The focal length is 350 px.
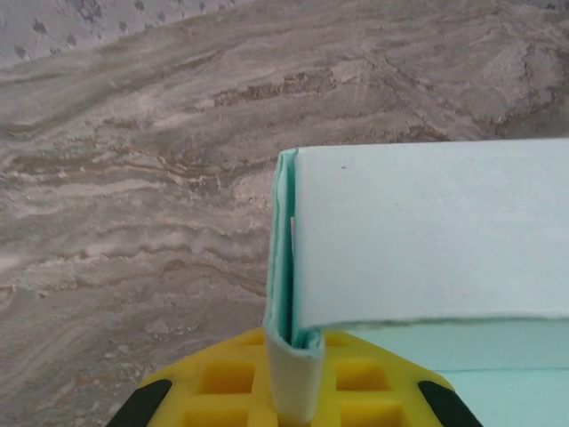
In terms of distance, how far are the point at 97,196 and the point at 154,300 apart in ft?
0.30

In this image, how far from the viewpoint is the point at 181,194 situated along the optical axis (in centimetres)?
21.8

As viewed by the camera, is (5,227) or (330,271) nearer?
(330,271)

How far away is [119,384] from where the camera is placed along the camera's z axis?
141 mm

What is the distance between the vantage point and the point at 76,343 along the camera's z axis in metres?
0.15

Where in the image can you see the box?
[427, 231]

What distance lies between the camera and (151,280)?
0.575ft

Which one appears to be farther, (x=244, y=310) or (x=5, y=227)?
(x=5, y=227)

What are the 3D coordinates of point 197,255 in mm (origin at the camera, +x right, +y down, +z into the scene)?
(-49, 22, 187)

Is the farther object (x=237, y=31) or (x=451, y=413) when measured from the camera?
(x=237, y=31)

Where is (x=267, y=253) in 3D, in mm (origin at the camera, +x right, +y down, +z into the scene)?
(-12, 21, 187)

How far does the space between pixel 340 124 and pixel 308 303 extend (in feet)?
0.82

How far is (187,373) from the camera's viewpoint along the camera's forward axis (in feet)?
0.21

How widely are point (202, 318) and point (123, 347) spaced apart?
1.40 inches

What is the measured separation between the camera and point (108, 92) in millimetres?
307

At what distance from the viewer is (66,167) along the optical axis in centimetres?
23.5

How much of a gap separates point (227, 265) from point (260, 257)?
0.060ft

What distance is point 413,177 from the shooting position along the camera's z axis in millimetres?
56
